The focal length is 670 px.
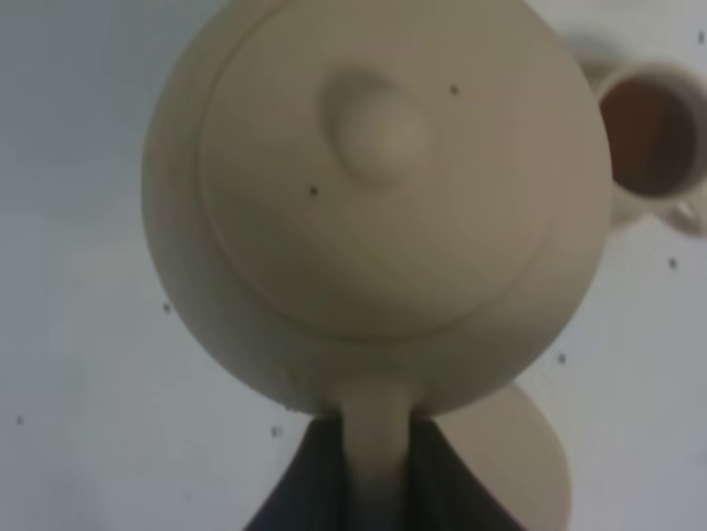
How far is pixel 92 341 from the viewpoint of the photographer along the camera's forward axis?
27.2cm

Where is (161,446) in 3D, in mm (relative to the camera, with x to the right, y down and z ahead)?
(-82, 73, 280)

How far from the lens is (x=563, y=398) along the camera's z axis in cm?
29.8

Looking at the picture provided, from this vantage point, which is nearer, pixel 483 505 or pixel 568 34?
pixel 483 505

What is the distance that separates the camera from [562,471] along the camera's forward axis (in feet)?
0.98

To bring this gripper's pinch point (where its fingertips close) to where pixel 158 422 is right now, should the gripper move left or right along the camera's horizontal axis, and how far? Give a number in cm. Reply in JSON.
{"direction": "left", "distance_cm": 8.6}

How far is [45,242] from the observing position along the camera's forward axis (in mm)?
267

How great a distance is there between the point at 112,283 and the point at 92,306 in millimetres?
12

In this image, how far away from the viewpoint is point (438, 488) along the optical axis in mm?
92

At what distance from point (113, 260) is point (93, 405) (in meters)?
0.06

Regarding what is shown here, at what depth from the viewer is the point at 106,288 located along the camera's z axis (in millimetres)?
271

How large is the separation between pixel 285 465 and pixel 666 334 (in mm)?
178

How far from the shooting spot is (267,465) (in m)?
0.29

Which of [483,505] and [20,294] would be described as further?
[20,294]

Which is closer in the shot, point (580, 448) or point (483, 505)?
point (483, 505)

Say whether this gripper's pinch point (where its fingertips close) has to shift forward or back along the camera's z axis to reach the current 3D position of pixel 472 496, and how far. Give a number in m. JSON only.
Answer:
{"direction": "back", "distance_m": 0.032}

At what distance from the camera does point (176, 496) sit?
0.28m

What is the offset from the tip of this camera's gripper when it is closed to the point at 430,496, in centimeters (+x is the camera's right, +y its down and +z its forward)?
(0.6, 0.0, -3.3)

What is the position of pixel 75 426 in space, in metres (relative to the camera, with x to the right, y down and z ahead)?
(-0.116, 0.064, 0.275)

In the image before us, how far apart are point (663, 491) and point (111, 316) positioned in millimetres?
257

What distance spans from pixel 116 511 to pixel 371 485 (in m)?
0.22

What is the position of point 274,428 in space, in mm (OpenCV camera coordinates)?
(-36, 67, 284)

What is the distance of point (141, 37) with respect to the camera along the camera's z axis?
26.3 cm

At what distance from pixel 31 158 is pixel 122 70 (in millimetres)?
49

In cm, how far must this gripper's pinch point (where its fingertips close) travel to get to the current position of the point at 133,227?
18.0
